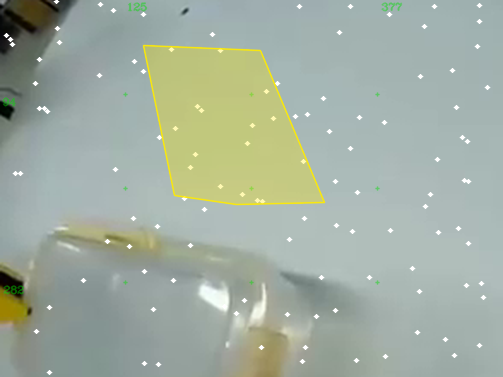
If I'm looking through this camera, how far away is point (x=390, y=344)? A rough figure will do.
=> 15 cm
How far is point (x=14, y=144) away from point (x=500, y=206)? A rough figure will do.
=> 68 cm
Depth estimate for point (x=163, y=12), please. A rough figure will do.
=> 41 cm
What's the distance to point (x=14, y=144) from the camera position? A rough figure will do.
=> 55 cm
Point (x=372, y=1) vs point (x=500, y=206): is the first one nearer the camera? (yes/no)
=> no
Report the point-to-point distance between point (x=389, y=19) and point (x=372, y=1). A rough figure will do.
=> 3 cm
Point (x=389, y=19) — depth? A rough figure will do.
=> 23 cm
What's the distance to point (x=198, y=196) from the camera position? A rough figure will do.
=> 25 cm
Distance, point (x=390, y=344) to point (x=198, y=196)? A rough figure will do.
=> 16 cm
